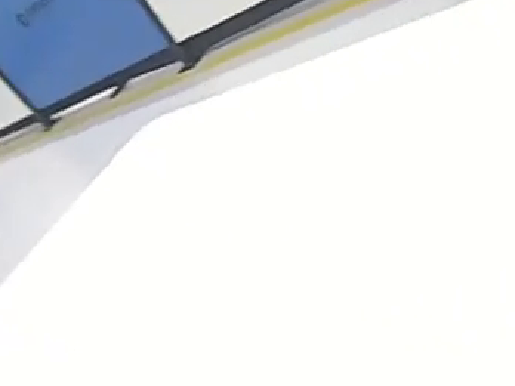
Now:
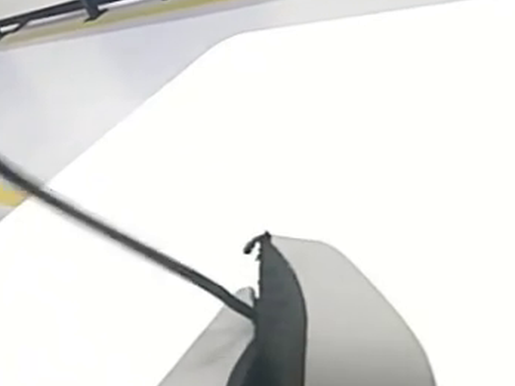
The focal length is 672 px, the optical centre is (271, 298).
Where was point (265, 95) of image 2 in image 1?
[177, 166]
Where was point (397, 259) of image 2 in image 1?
[285, 282]
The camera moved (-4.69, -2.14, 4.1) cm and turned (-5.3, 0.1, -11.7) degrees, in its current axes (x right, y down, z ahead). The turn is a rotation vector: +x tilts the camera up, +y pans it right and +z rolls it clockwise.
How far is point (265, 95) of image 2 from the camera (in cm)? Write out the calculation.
In image 1: (177, 166)
Lens distortion: small
Corrected for the turn = (177, 166) rotated by (5.3, -0.1, 11.7) degrees = (209, 83)
Shift in x = 209 − 265 = -56 px
Pixels from centre = 209 − 271 = -62 px
Depth = (focal length × move right − pixels from centre × move ahead) / shift = (672 × (-4.69) − (-62) × 4.1) / (-56) = (-3151.68 − (-254.2)) / (-56) = -2897.48 / (-56) = 51.7 cm
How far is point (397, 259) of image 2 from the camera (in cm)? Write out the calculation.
In image 1: (285, 282)
Lens distortion: small
Corrected for the turn = (285, 282) rotated by (5.3, -0.1, 11.7) degrees = (293, 223)
Shift in x = 293 − 397 = -104 px
Pixels from centre = 293 − 271 = 22 px
Depth = (focal length × move right − pixels from centre × move ahead) / shift = (672 × (-4.69) − 22 × 4.1) / (-104) = (-3151.68 − 90.2) / (-104) = -3241.88 / (-104) = 31.2 cm
